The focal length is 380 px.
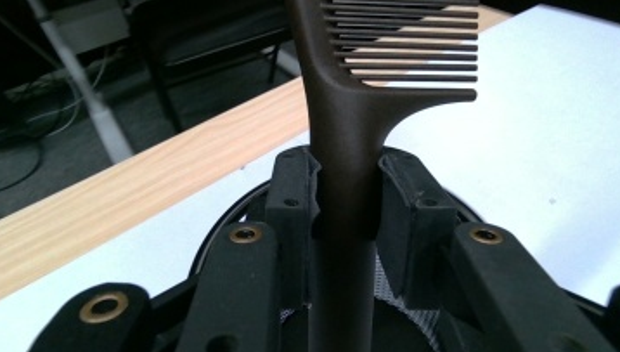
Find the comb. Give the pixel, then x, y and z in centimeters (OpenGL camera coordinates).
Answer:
[359, 82], at (1.3, 2.4, -9.8)

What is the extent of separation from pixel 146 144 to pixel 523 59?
4.172 ft

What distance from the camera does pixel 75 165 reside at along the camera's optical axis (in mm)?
1319

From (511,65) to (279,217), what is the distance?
0.35m

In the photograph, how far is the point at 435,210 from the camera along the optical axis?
7.8 centimetres

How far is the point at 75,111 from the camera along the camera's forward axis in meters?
1.53

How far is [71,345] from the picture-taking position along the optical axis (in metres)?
0.05

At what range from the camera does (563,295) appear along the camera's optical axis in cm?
5.7

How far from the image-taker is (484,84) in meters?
0.33

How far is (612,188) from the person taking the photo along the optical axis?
0.24 metres

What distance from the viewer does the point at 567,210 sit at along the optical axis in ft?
0.75

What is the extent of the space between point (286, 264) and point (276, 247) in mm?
11

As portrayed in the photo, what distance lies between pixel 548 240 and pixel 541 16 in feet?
1.02

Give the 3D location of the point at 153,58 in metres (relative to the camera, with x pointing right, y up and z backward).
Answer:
(-0.395, 0.297, -0.956)

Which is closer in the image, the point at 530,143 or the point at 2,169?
the point at 530,143

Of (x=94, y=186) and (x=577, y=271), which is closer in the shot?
(x=577, y=271)

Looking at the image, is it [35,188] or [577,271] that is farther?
[35,188]

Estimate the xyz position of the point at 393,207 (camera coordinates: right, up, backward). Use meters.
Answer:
(0.020, -0.007, -0.090)
